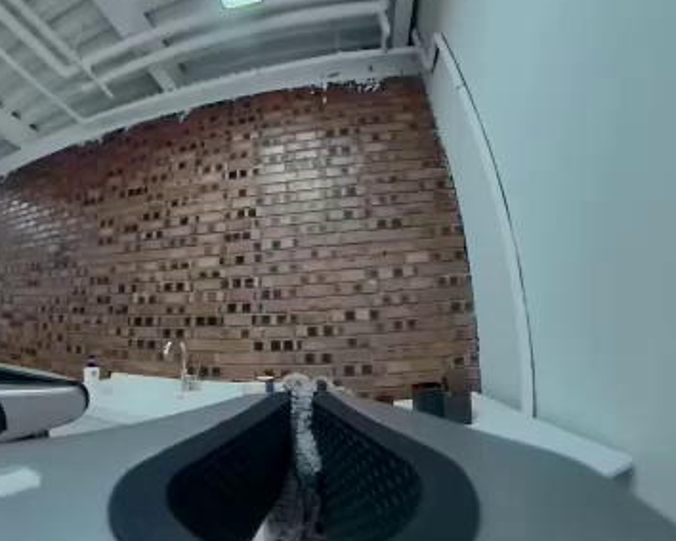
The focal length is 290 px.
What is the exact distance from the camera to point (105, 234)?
138.6cm

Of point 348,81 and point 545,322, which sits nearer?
point 545,322

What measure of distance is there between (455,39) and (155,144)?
5.602ft

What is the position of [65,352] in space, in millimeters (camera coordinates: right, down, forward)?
(-1619, 524, 1283)

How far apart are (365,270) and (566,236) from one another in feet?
2.608

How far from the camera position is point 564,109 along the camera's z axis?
0.557 metres

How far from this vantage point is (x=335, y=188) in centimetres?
135.6

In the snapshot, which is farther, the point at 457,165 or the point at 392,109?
the point at 392,109

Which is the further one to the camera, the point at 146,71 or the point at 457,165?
the point at 146,71

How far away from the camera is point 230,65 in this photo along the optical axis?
1597mm

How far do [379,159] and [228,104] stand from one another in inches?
38.04

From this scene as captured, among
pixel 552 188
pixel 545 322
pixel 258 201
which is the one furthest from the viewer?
pixel 258 201

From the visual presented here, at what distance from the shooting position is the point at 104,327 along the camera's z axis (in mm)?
1293

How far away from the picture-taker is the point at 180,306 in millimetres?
1293

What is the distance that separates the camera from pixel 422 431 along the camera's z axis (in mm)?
81

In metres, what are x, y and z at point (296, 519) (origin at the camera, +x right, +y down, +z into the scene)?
(-0.014, 0.097, 0.093)

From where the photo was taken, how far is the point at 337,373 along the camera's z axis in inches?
47.93

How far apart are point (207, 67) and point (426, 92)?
4.770 feet

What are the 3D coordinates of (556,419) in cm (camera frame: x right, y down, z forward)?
(60.9, 41.3, 66.4)

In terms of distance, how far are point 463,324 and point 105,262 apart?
6.210ft

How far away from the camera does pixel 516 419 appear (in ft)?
2.450

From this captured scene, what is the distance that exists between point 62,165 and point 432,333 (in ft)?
8.800

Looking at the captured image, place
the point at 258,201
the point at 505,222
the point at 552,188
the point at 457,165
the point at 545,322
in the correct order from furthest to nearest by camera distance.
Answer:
the point at 258,201 → the point at 457,165 → the point at 505,222 → the point at 545,322 → the point at 552,188
